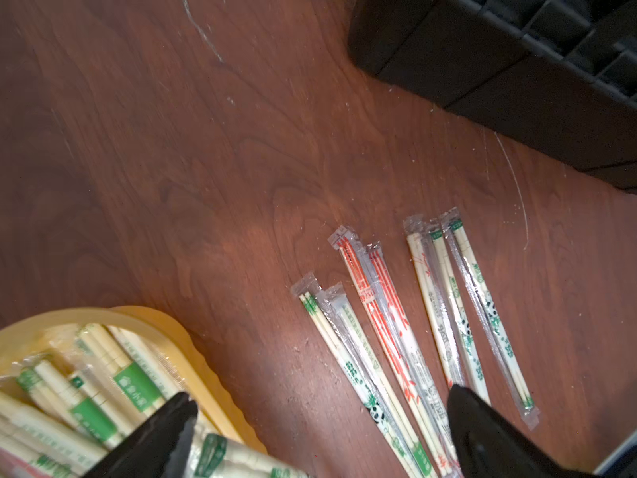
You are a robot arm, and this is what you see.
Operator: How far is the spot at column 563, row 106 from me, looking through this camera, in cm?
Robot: 18.0
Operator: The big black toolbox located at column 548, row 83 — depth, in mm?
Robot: 160
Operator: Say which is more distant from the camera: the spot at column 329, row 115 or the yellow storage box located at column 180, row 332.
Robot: spot at column 329, row 115
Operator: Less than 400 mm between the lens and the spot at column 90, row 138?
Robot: yes
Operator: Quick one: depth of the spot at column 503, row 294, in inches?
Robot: 10.2
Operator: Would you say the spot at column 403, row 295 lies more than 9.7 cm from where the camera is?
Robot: yes
